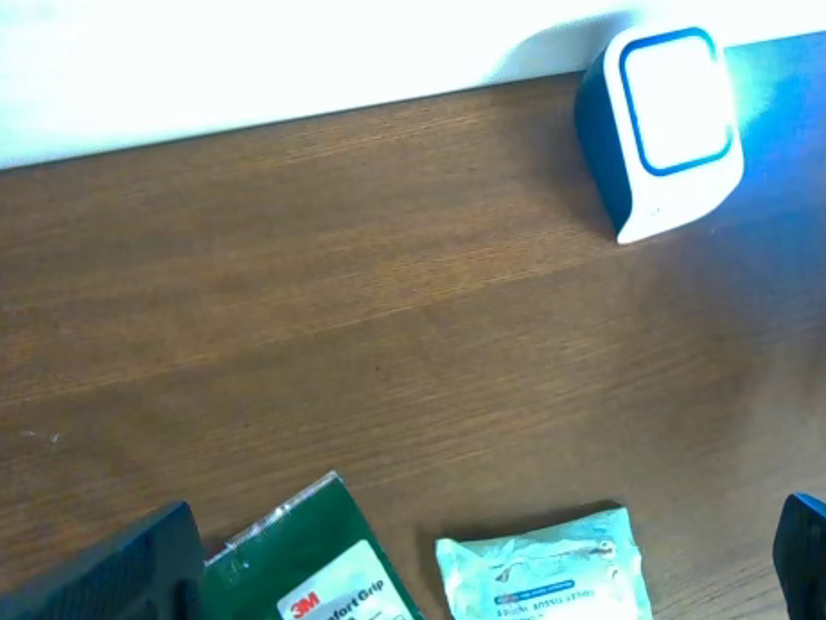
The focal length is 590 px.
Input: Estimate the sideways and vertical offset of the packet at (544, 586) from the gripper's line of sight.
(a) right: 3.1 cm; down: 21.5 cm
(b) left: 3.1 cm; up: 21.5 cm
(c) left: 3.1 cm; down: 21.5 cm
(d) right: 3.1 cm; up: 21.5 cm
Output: a
